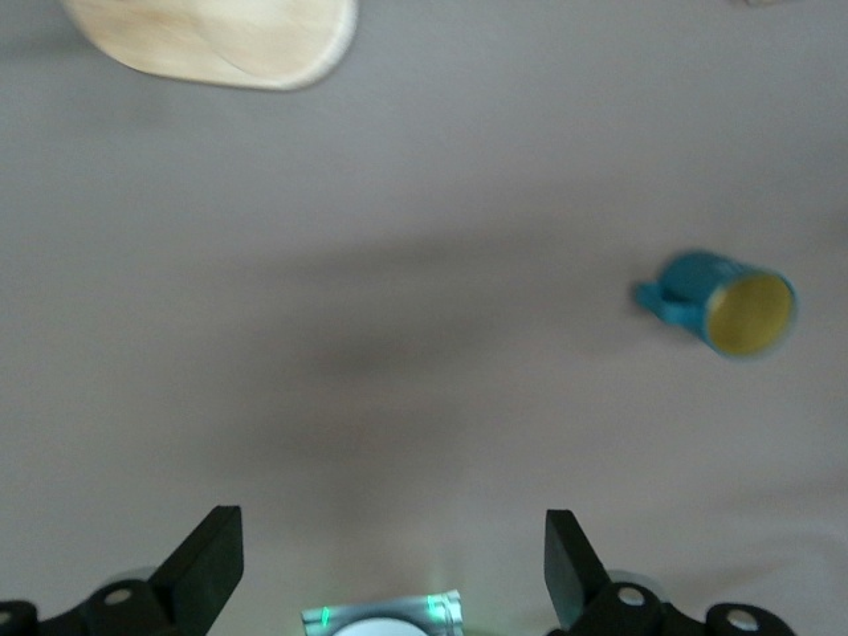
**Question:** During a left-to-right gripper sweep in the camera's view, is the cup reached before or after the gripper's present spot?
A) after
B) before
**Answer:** A

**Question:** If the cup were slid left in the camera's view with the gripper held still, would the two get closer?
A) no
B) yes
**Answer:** B

